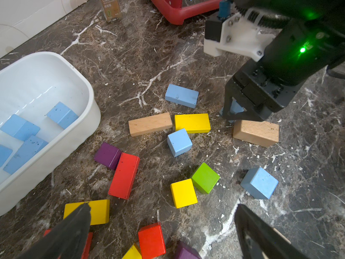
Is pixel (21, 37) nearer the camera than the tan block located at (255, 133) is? no
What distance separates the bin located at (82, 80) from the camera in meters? 0.22
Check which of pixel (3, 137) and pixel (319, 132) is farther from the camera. pixel (319, 132)
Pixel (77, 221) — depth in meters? 0.08
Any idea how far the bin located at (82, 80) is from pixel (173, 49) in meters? 0.22
